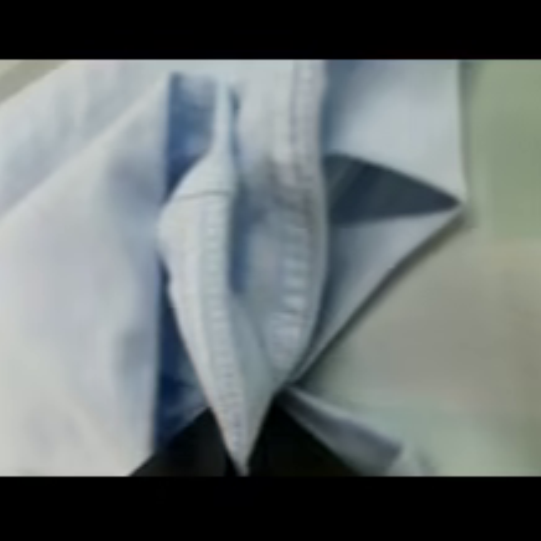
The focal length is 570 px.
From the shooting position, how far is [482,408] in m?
0.158

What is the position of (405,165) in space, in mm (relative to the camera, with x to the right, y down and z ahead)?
(35, -28, 153)

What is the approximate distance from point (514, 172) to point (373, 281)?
4.6 cm

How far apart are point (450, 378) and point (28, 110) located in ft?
0.563

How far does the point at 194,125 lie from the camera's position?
0.578ft

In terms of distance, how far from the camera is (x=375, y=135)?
0.503 ft

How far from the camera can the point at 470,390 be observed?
159mm

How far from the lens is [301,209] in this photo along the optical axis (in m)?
0.160

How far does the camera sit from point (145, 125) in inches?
7.32

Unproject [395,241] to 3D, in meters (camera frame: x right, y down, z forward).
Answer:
(0.035, -0.008, 0.160)

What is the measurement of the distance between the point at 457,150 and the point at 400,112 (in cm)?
1.7

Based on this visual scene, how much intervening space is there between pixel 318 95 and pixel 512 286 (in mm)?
70

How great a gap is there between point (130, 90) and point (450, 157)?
0.342 feet

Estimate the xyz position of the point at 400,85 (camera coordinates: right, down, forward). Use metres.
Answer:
(0.033, -0.047, 0.150)

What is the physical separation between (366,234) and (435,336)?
3.4 cm

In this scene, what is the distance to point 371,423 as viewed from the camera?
0.169 meters

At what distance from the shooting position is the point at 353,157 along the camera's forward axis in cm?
15.6

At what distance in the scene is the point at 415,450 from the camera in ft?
0.540
